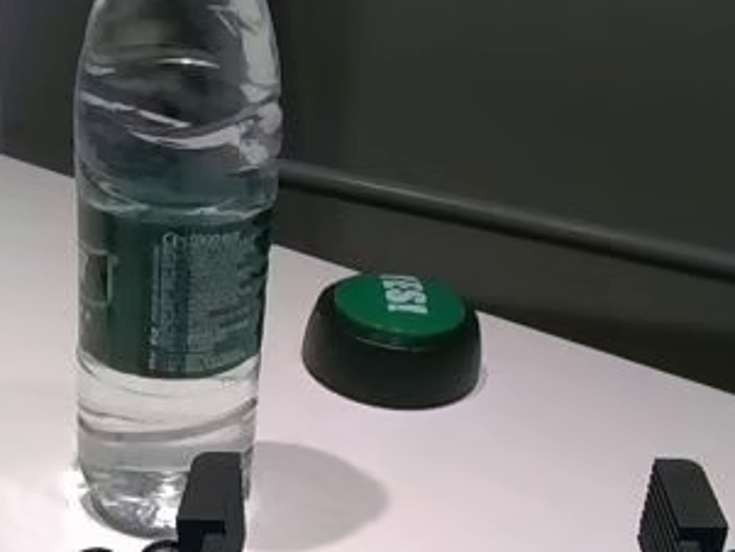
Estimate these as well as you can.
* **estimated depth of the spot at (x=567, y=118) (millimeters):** 949
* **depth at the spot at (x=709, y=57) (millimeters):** 888
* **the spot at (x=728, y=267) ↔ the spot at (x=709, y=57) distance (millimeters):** 235
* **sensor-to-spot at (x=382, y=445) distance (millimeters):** 405
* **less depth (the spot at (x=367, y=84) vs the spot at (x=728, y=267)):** spot at (x=728, y=267)
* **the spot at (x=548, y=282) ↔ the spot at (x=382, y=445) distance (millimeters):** 655
